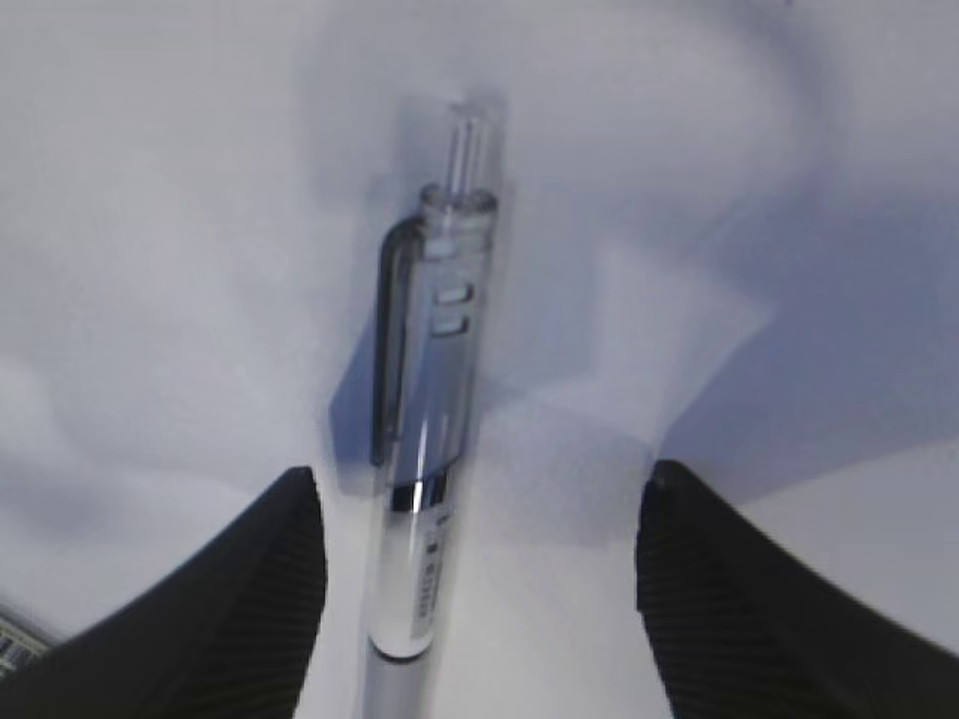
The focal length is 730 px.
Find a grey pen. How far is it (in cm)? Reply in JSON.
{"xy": [435, 258], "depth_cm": 10.1}
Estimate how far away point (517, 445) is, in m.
0.122
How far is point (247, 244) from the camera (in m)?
0.112
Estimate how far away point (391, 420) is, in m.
0.113
